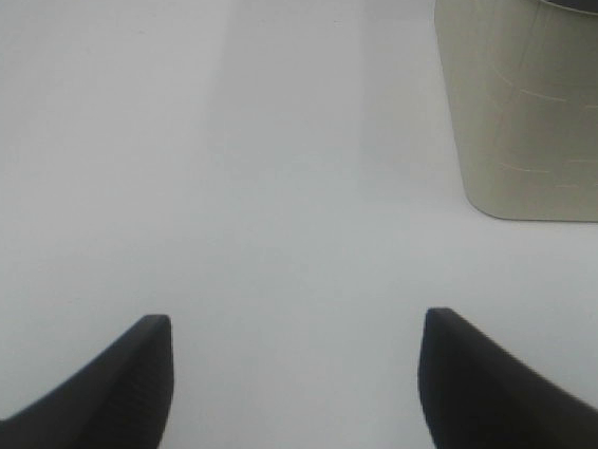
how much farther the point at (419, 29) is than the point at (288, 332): 22.2 cm
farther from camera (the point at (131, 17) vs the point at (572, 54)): the point at (131, 17)
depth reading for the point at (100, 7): 61.6 cm
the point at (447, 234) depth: 41.6 cm
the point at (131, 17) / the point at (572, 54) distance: 48.5 cm
